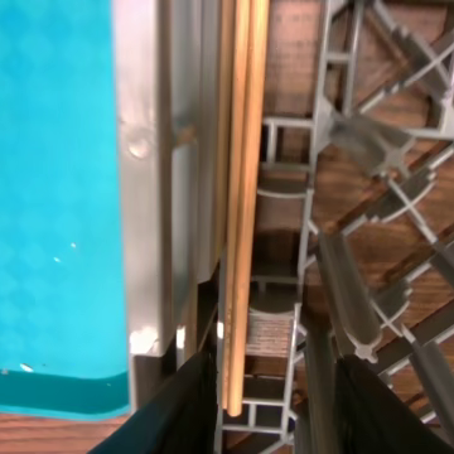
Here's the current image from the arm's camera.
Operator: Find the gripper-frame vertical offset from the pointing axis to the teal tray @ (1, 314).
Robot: Down by 6.1 centimetres.
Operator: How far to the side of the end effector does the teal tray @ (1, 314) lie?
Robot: Left by 14.4 centimetres.
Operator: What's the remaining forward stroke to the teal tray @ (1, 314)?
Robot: About 10.3 centimetres.
